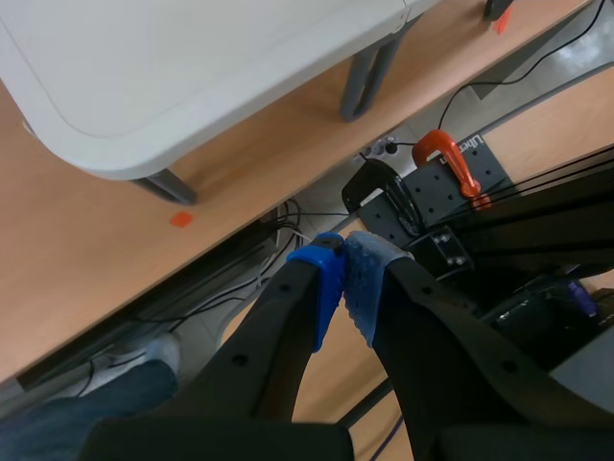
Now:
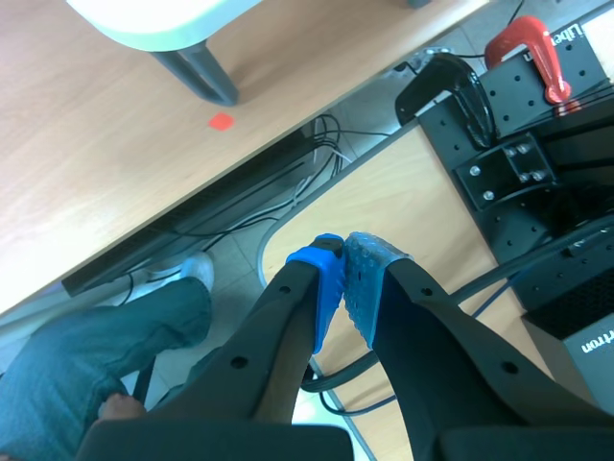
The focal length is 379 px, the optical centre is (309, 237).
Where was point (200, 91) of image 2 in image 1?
[161, 197]
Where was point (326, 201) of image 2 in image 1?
hidden
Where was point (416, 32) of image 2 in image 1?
[351, 140]
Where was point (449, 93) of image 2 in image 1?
[381, 191]
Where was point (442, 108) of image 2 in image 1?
[377, 203]
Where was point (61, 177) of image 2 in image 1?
[27, 273]
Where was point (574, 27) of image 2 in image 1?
[476, 137]
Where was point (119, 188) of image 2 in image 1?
[83, 282]
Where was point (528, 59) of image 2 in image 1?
[443, 162]
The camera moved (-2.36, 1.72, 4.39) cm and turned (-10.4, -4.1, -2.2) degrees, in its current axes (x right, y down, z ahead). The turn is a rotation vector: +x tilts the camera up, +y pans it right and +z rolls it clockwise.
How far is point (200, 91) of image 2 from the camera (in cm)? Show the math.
Same point in image 1: (161, 197)
Lens distortion: small
Corrected for the turn = (161, 197) rotated by (10.4, 4.1, 2.2) degrees = (190, 122)
Shift in y = 122 - 91 = 31 px
Pixels from centre = 122 - 237 = -115 px
Depth = (focal length * move down - pixels from centre * move ahead) / shift = (379 * 1.72 - (-115) * 4.39) / 31 = (651.88 - (-504.85)) / 31 = 1156.73 / 31 = 37.3 cm
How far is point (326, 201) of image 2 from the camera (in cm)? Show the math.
Same point in image 1: hidden, so can't triangulate
Estimated depth ≈ 42.6 cm
